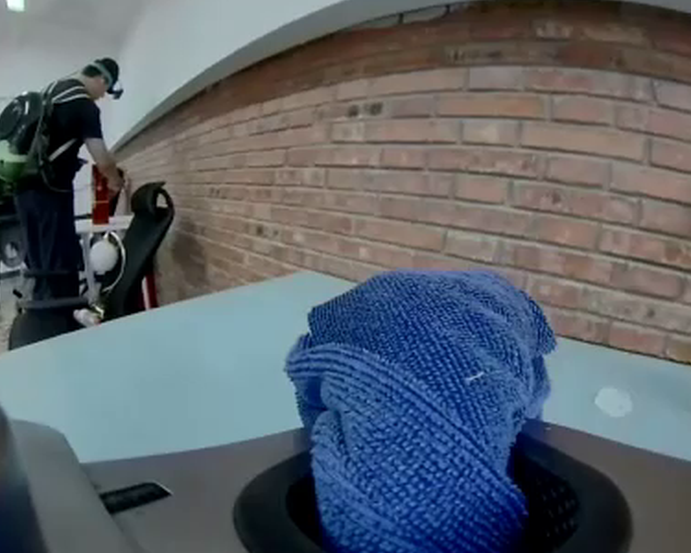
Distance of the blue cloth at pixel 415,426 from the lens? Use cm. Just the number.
5.3
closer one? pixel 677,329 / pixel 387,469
pixel 387,469
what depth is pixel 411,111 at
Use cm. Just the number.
56.1
